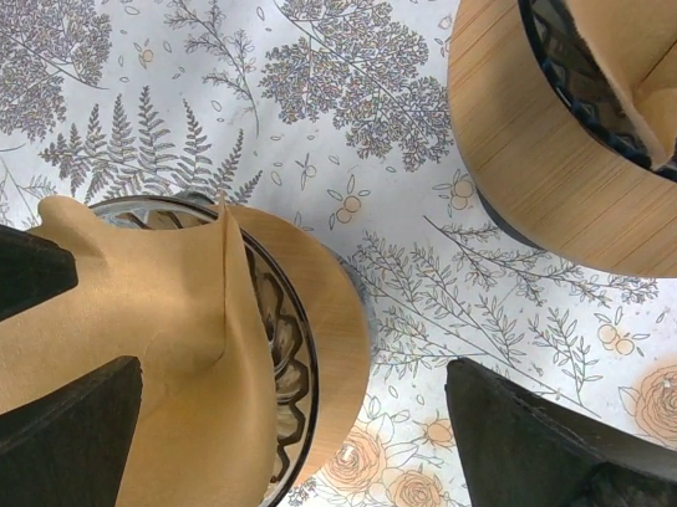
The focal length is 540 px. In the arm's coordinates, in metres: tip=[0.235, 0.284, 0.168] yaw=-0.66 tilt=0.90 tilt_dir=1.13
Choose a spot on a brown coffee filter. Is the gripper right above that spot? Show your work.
Brown coffee filter: at (159, 305)
Going straight down, the gripper lands at: (292, 370)
Error right in the picture ≈ -0.037 m
Error up in the picture ≈ 0.018 m
Picture right, in the arm's axes = (cos(yaw), sin(yaw)) = (cos(-0.66), sin(-0.66)) = (0.790, -0.613)
Picture up, in the arm's axes = (-sin(yaw), cos(yaw)) = (0.613, 0.790)
Move = error right · picture right + error up · picture up = -0.037 · (0.790, -0.613) + 0.018 · (0.613, 0.790) = (-0.018, 0.037) m
New position = tip + move = (0.235, 0.284) + (-0.018, 0.037) = (0.217, 0.321) m
Distance to move = √((-0.018)² + 0.037²) = 0.041 m
Lined up (within 0.02 m)? 0.041 ≥ 0.02, so no
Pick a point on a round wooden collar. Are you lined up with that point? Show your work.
Round wooden collar: at (606, 214)
Going straight down, the gripper lands at: (292, 370)
Error right in the picture ≈ 0.083 m
Error up in the picture ≈ 0.042 m
Picture right, in the arm's axes = (cos(yaw), sin(yaw)) = (cos(-0.66), sin(-0.66)) = (0.790, -0.613)
Picture up, in the arm's axes = (-sin(yaw), cos(yaw)) = (0.613, 0.790)
Move = error right · picture right + error up · picture up = 0.083 · (0.790, -0.613) + 0.042 · (0.613, 0.790) = (0.091, -0.018) m
New position = tip + move = (0.235, 0.284) + (0.091, -0.018) = (0.326, 0.266) m
Distance to move = √(0.091² + (-0.018)²) = 0.093 m
Lined up (within 0.02 m)? 0.093 ≥ 0.02, so no
